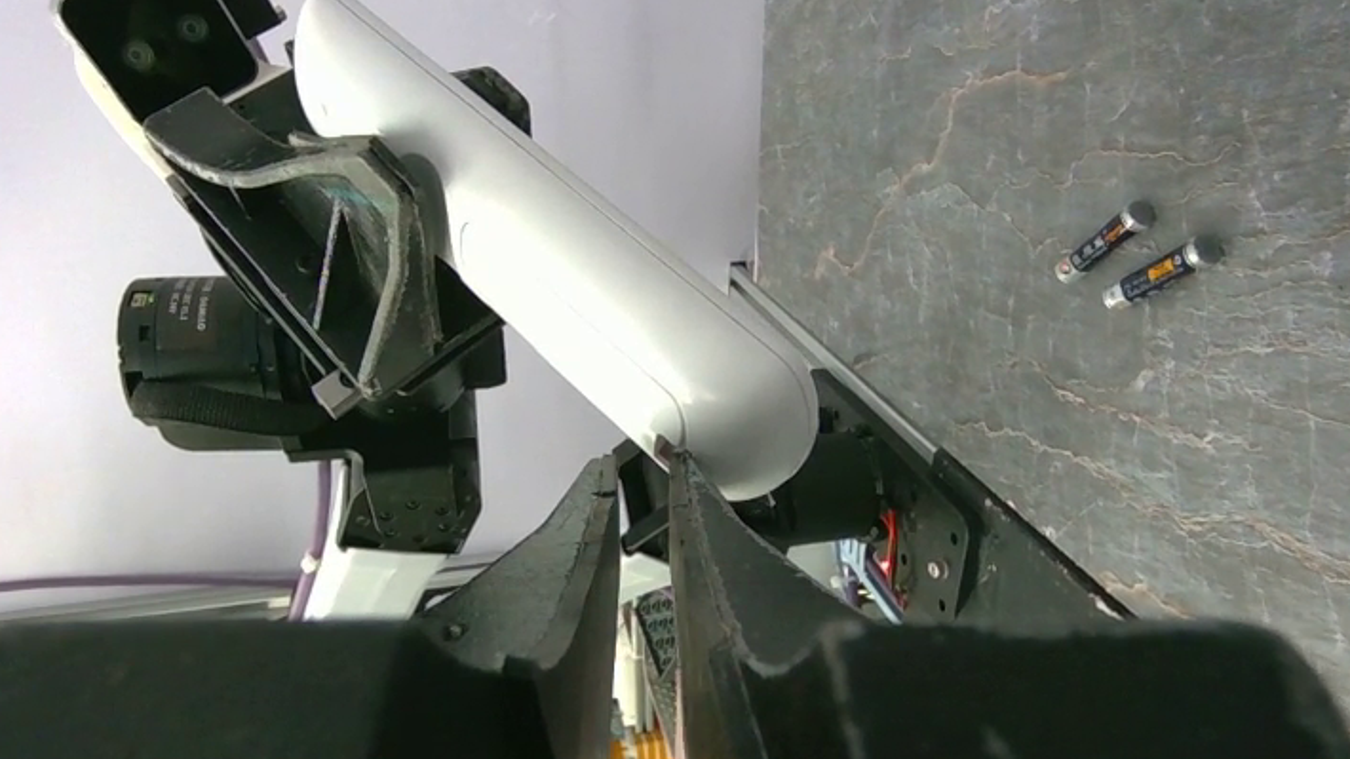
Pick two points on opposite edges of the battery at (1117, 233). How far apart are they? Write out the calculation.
Actual size ≈ 4.1 cm
Edges: (1062, 279), (1152, 205)
Apparent size = √((1152 − 1062)² + (279 − 205)²) = 117 px
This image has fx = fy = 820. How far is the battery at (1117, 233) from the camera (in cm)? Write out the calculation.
Distance = focal length × actual size ÷ apparent size = 820 × 4.1 ÷ 117 = 28.7 cm
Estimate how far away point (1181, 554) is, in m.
0.275
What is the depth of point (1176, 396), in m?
0.272
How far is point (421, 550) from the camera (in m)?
0.382
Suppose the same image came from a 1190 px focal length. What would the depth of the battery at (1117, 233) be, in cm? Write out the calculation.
Distance = focal length × actual size ÷ apparent size = 1190 × 4.1 ÷ 117 = 41.7 cm
